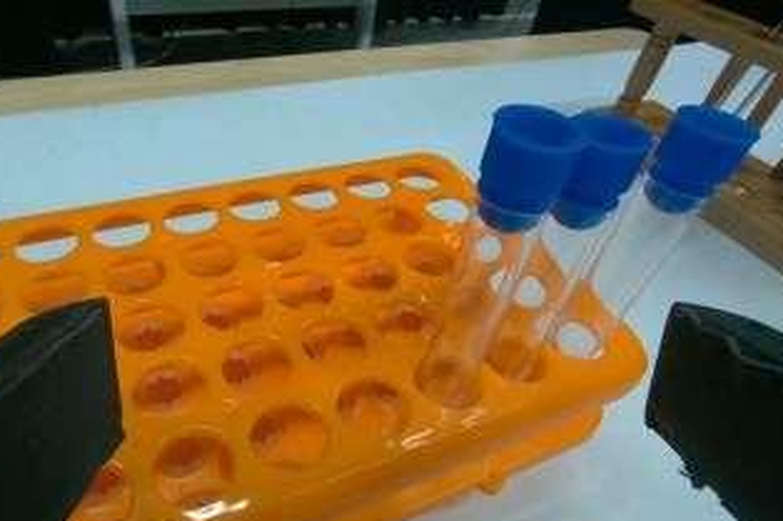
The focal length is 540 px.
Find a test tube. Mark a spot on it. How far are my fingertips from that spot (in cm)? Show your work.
Where the fingertips would meet: at (378, 336), depth ≈ 11.4 cm
Test tube: at (706, 140), depth ≈ 10.8 cm
Forward = object depth - fingertip depth = 10.8 - 11.4 = -0.6 cm
Right of the fingertips ≈ 6.6 cm
Down from the fingertips ≈ -4.0 cm
Distance = √(forward² + right² + down²) = √((-0.6)² + 6.6² + (-4.0)²) = 7.7 cm
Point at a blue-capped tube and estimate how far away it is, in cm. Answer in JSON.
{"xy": [619, 143], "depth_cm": 10.3}
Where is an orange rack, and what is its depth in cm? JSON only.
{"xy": [270, 280], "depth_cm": 16.4}
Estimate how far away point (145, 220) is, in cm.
18.1
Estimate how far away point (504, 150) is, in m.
0.092
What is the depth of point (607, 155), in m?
0.100
